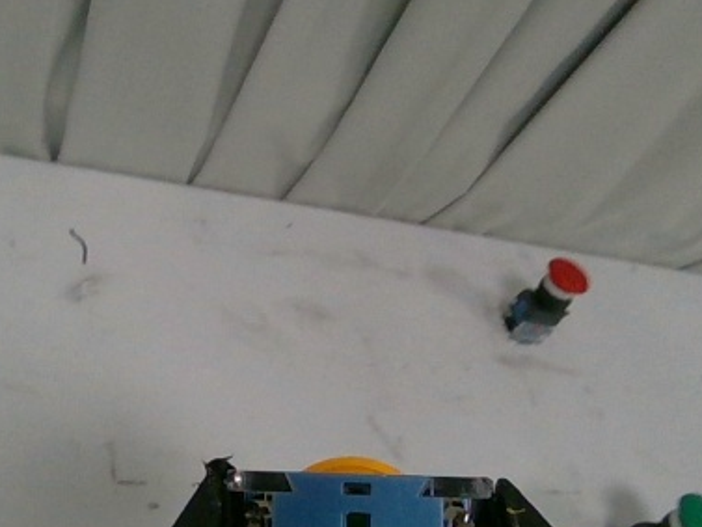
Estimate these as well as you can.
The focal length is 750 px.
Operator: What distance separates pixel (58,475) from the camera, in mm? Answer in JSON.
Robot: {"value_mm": 403}
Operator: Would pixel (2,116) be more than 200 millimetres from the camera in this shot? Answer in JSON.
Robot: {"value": true}
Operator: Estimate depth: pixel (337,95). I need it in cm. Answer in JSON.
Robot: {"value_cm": 55.5}
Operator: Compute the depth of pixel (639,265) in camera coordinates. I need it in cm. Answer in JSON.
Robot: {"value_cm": 79.7}
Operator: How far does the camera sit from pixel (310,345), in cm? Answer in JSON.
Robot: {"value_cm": 55.2}
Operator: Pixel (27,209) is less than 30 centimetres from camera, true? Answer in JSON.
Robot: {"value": false}
